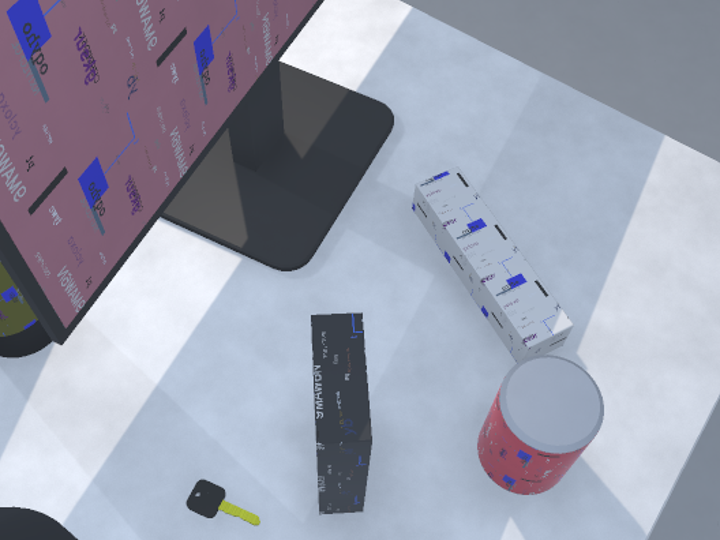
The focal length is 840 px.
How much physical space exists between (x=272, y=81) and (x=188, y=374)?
0.268m

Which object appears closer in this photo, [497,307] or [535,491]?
[535,491]

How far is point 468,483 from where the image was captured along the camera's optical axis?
0.665 metres

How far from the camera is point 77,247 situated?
1.786ft

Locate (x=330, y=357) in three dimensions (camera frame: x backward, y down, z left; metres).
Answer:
(-0.537, 0.056, 0.019)

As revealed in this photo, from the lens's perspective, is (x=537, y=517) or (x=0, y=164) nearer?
(x=0, y=164)

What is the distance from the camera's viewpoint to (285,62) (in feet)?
2.925

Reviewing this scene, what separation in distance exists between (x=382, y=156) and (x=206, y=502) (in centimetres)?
37.3

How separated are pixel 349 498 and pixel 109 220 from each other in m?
0.262

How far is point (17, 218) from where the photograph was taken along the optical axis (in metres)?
0.474

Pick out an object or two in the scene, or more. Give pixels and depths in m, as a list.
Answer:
- can (539, 424): 0.576 m
- box (490, 266): 0.723 m
- monitor (134, 111): 0.541 m
- key (216, 502): 0.648 m

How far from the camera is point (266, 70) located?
70.7 cm

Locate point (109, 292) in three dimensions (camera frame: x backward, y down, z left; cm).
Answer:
(-74.4, 2.0, 22.1)

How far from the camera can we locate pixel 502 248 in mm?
732

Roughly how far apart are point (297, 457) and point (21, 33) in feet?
1.270

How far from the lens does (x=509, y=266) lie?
723 mm

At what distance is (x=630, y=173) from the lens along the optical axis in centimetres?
83.0
